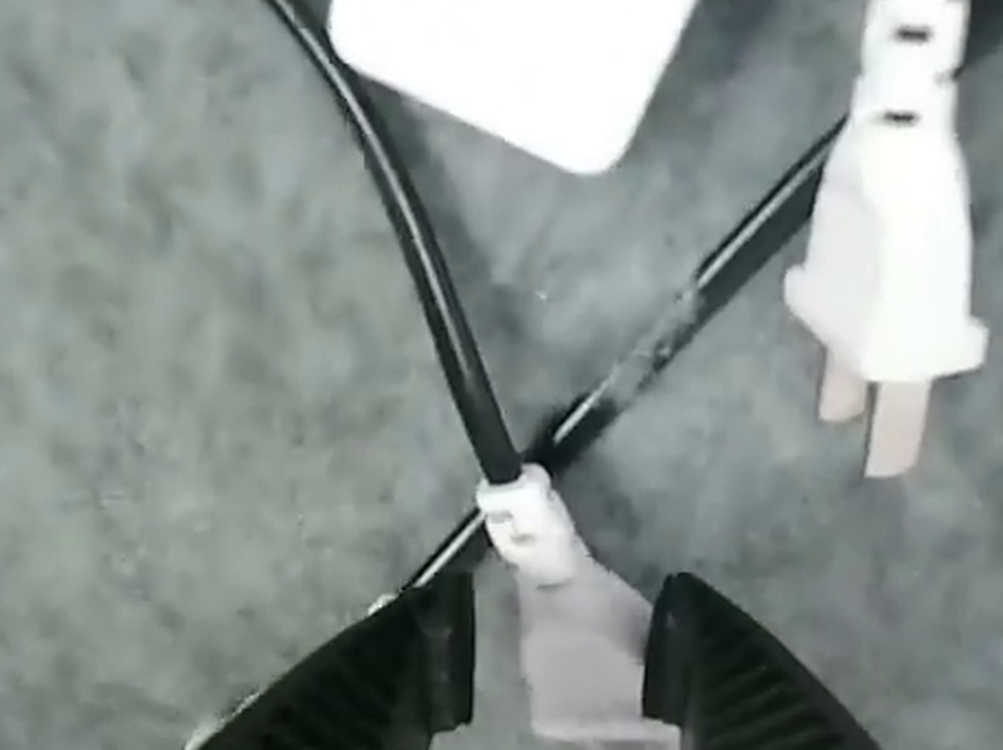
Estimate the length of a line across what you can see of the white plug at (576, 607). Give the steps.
True size ≈ 1.7 cm
Opposite edges: (521, 621), (639, 593)
Size in the image = sqrt((639 - 521)^2 + (621 - 593)^2) = 121 px
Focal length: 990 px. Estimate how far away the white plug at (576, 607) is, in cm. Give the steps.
Depth = focal length * true size / size in the image = 990 * 1.7 / 121 = 13.9 cm
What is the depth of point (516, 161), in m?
0.12
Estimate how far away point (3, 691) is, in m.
0.14
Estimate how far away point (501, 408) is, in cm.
13.1
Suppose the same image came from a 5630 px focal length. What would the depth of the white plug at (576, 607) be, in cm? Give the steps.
Depth = focal length * true size / size in the image = 5630 * 1.7 / 121 = 79.1 cm
